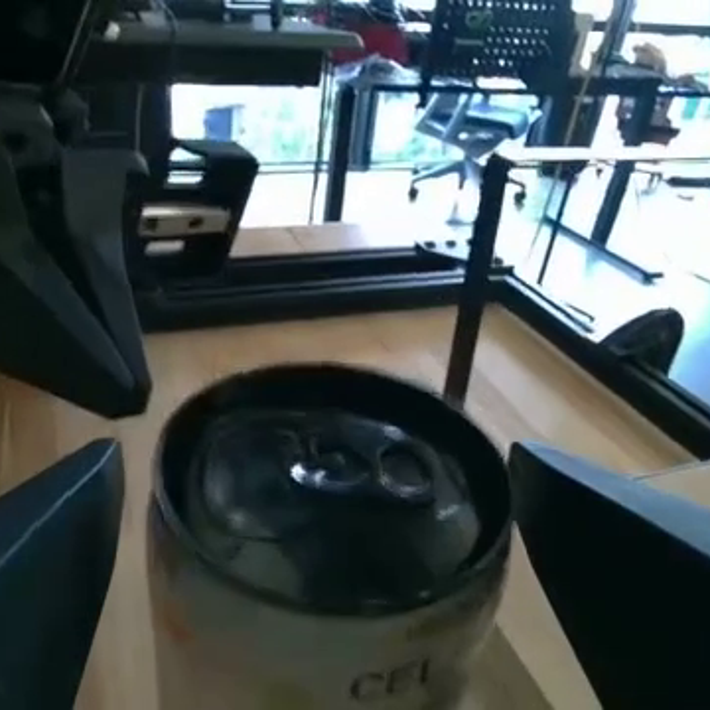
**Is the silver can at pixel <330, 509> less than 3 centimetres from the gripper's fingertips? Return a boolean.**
True

